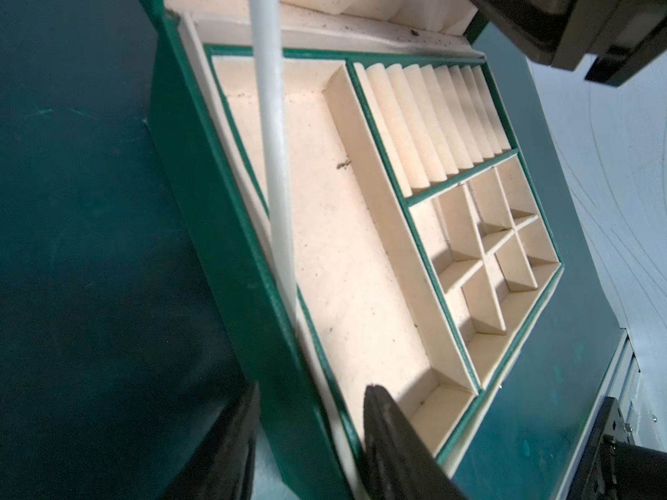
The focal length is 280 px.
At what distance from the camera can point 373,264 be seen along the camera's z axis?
121mm

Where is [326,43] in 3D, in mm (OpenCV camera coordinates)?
(-3, -75, 106)

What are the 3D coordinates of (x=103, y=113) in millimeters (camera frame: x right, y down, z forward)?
(-97, -54, 109)

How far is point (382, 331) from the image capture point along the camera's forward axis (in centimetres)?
11.7

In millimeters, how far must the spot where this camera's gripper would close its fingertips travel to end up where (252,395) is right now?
21

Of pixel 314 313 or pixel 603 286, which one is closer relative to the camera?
pixel 314 313

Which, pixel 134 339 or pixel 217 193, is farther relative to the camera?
pixel 134 339

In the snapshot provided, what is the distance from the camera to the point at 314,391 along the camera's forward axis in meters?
0.079

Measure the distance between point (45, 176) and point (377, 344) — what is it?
13.8 centimetres

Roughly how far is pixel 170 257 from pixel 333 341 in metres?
0.077

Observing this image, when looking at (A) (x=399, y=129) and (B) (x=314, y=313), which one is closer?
(B) (x=314, y=313)

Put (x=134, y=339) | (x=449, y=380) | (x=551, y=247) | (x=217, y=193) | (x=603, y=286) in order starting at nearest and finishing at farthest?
1. (x=217, y=193)
2. (x=134, y=339)
3. (x=449, y=380)
4. (x=551, y=247)
5. (x=603, y=286)

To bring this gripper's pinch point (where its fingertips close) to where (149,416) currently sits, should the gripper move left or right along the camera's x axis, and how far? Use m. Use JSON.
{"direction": "left", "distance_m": 0.062}

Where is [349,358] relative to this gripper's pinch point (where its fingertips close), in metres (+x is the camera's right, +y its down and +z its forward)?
(0.013, -0.010, 0.008)

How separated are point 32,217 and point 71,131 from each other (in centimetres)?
3.5

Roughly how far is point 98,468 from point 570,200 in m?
0.668

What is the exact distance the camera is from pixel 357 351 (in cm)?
10.8

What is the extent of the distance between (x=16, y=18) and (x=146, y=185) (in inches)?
2.90

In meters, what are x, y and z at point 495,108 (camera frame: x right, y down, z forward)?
(0.111, -0.092, 0.201)

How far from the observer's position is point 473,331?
15.8 cm

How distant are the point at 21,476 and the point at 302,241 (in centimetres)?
10.9

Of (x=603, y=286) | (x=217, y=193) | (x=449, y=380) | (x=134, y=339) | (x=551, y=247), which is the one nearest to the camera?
(x=217, y=193)

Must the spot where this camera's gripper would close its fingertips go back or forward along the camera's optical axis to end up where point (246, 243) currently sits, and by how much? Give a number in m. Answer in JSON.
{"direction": "back", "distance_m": 0.019}

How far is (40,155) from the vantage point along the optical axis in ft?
0.310

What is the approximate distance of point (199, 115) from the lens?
0.250 feet

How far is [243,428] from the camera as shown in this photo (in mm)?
78

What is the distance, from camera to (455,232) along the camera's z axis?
6.18 inches
